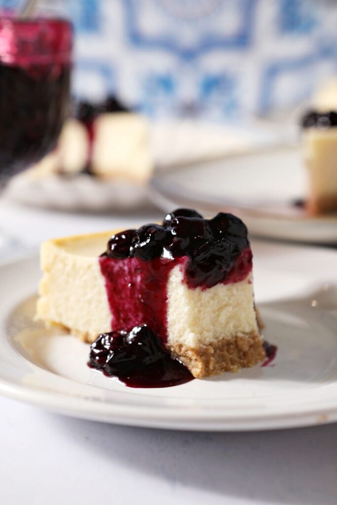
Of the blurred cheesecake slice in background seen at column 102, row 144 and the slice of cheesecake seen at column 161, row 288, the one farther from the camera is the blurred cheesecake slice in background.
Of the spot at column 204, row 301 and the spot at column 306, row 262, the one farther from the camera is the spot at column 306, row 262.
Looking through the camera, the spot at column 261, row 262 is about fifty-one centimetres away.
